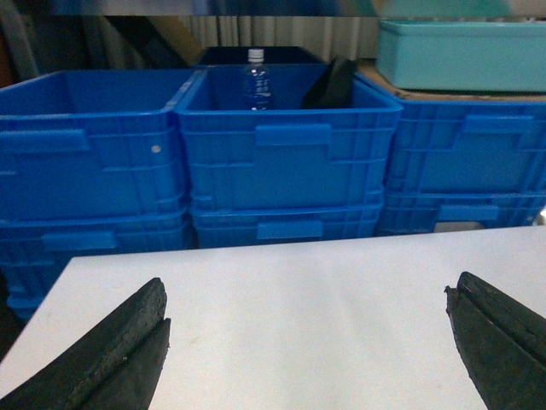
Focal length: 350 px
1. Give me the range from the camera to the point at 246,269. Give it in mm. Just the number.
495
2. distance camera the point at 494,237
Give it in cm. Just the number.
56.7
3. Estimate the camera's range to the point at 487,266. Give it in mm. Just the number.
504
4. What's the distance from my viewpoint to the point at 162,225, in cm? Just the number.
52.2
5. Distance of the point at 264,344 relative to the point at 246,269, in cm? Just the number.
13.3
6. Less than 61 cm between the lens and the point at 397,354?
Yep.
